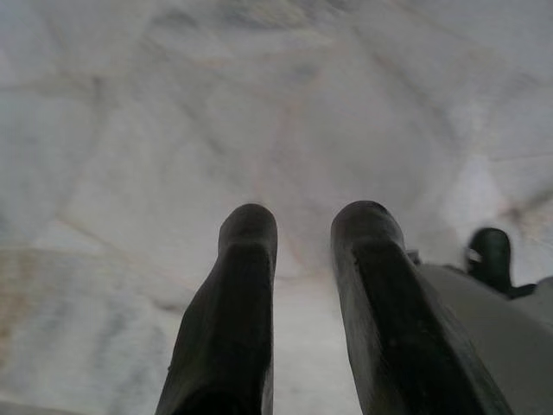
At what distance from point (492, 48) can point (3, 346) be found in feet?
3.43

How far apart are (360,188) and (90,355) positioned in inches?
23.43

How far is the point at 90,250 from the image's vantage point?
65.0 cm

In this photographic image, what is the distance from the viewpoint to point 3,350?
67.8 centimetres

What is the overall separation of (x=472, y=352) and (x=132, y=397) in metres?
0.76

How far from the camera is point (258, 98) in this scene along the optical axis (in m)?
0.61

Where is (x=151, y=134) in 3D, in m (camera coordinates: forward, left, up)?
(0.631, 0.233, 0.131)

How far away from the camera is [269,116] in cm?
61.2

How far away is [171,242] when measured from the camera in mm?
638

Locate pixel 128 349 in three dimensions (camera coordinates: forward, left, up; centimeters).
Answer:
(65.4, 28.6, -26.9)

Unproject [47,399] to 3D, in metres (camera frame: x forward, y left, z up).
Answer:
(0.679, 0.455, -0.377)

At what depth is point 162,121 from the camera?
2.060 ft

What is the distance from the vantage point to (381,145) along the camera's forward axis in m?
0.60

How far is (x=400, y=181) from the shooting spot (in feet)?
1.97

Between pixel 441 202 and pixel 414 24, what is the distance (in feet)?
1.00

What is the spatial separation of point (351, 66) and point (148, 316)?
58.0cm

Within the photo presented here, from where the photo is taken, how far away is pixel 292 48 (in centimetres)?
60.2

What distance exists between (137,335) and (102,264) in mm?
148
